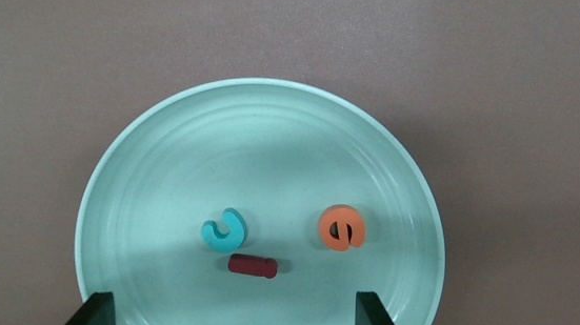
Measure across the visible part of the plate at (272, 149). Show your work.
True size ≈ 19.4 cm
Edges: (76, 236), (442, 236)
Size in pixels = 442 - 76 = 366 px
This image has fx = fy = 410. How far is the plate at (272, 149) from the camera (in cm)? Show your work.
Distance from the camera = focal length * true size / size in pixels = 410 * 19.4 / 366 = 21.7 cm
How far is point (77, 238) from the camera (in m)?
0.220
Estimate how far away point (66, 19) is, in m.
0.233
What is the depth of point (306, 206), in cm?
23.4
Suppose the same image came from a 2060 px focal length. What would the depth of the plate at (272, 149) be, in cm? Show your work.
Distance from the camera = focal length * true size / size in pixels = 2060 * 19.4 / 366 = 109.2 cm
